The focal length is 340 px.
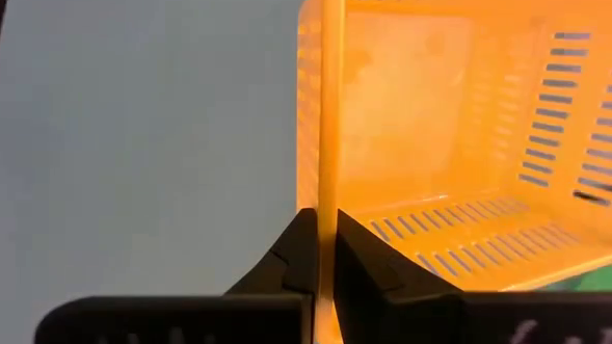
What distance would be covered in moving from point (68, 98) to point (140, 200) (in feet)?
0.360

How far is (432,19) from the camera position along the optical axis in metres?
0.213

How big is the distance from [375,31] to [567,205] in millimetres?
170

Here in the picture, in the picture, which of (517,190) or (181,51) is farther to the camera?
(181,51)

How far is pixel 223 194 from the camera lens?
0.953 ft

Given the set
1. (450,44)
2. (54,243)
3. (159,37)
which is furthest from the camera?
(159,37)

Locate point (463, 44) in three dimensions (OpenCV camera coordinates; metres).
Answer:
(0.104, -0.084, 0.225)

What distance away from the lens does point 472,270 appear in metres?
0.180

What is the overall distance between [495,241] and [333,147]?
16.2 cm

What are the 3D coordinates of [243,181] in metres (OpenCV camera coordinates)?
(-0.055, 0.008, 0.296)

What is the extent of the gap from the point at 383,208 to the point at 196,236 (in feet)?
0.511

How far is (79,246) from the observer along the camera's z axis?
264 millimetres

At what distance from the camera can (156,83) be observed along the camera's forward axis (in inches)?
11.74

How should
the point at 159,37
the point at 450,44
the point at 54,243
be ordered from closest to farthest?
the point at 450,44
the point at 54,243
the point at 159,37

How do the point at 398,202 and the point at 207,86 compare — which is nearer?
the point at 398,202

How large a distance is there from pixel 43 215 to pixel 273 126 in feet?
0.664

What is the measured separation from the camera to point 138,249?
0.271m

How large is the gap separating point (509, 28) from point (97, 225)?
1.110 ft

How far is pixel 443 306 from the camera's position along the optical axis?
4.3cm

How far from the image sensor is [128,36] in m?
0.302

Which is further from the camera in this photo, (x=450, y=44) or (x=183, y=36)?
(x=183, y=36)

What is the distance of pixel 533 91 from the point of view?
0.238 metres

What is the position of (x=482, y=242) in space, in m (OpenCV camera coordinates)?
(0.104, 0.042, 0.201)
